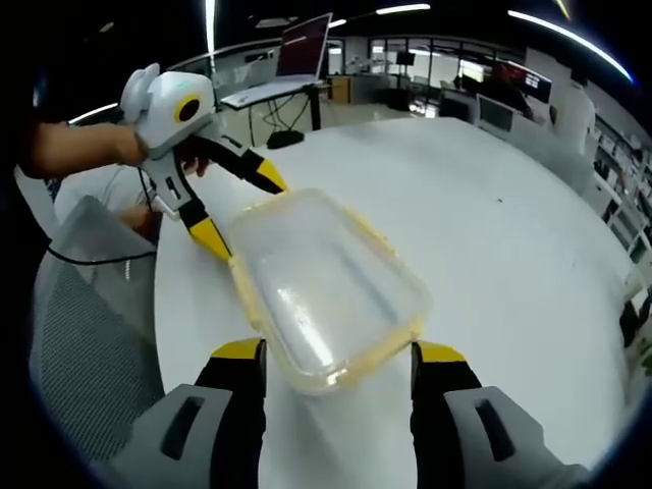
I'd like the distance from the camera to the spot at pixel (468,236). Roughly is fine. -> Looks like 10 inches.
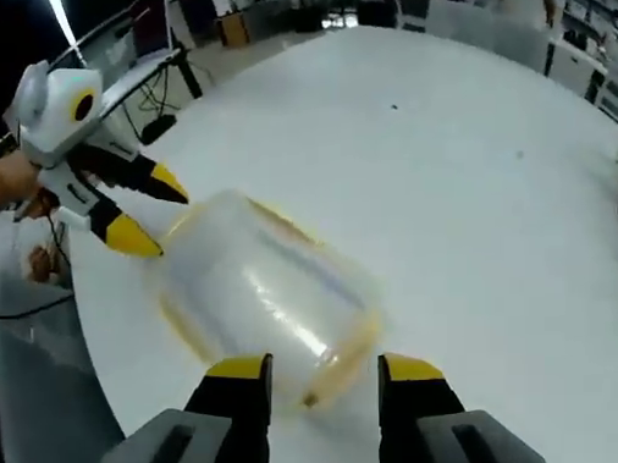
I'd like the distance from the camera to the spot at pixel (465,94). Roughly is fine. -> Looks like 15 inches.
